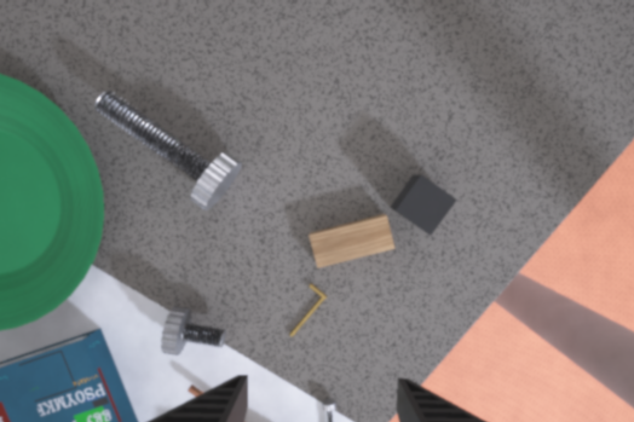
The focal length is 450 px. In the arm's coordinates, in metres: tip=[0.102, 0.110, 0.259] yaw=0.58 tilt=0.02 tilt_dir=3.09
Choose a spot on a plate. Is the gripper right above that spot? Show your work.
Plate: at (10, 203)
Going straight down, the gripper lands at: (325, 267)
Offset right in the image: about -0.268 m
Offset up in the image: about 0.048 m
Image right, in the arm's axes = (cos(yaw), sin(yaw)) = (cos(0.58), sin(0.58)) = (0.836, 0.548)
Image up, in the arm's axes = (-sin(yaw), cos(yaw)) = (-0.548, 0.836)
Move = offset right * image right + offset up * image up = -0.268 * (0.836, 0.548) + 0.048 * (-0.548, 0.836) = (-0.250, -0.107) m
New position = tip + move = (0.102, 0.110) + (-0.250, -0.107) = (-0.148, 0.003) m
Length of the move = sqrt((-0.250)^2 + (-0.107)^2) = 0.272 m
Lined up (within 0.02 m)? 0.272 >= 0.02, so no
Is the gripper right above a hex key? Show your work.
Hex key: at (311, 311)
Going straight down, the gripper lands at: (325, 267)
Offset right in the image: about -0.011 m
Offset up in the image: about -0.037 m
Image right, in the arm's axes = (cos(yaw), sin(yaw)) = (cos(0.58), sin(0.58)) = (0.836, 0.548)
Image up, in the arm's axes = (-sin(yaw), cos(yaw)) = (-0.548, 0.836)
Move = offset right * image right + offset up * image up = -0.011 * (0.836, 0.548) + (-0.037) * (-0.548, 0.836) = (0.011, -0.037) m
New position = tip + move = (0.102, 0.110) + (0.011, -0.037) = (0.113, 0.073) m
Length of the move = sqrt(0.011^2 + (-0.037)^2) = 0.039 m
Lined up (within 0.02 m)? 0.039 >= 0.02, so no
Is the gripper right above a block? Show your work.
Block: at (351, 241)
Going straight down, the gripper lands at: (325, 267)
Offset right in the image: about 0.021 m
Offset up in the image: about 0.027 m
Image right, in the arm's axes = (cos(yaw), sin(yaw)) = (cos(0.58), sin(0.58)) = (0.836, 0.548)
Image up, in the arm's axes = (-sin(yaw), cos(yaw)) = (-0.548, 0.836)
Move = offset right * image right + offset up * image up = 0.021 * (0.836, 0.548) + 0.027 * (-0.548, 0.836) = (0.003, 0.034) m
New position = tip + move = (0.102, 0.110) + (0.003, 0.034) = (0.105, 0.144) m
Length of the move = sqrt(0.003^2 + 0.034^2) = 0.034 m
Lined up (within 0.02 m)? 0.034 >= 0.02, so no
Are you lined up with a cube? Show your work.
Cube: at (422, 203)
Going straight down, the gripper lands at: (325, 267)
Offset right in the image: about 0.073 m
Offset up in the image: about 0.061 m
Image right, in the arm's axes = (cos(yaw), sin(yaw)) = (cos(0.58), sin(0.58)) = (0.836, 0.548)
Image up, in the arm's axes = (-sin(yaw), cos(yaw)) = (-0.548, 0.836)
Move = offset right * image right + offset up * image up = 0.073 * (0.836, 0.548) + 0.061 * (-0.548, 0.836) = (0.028, 0.091) m
New position = tip + move = (0.102, 0.110) + (0.028, 0.091) = (0.130, 0.201) m
Length of the move = sqrt(0.028^2 + 0.091^2) = 0.095 m
Lined up (within 0.02 m)? 0.095 >= 0.02, so no
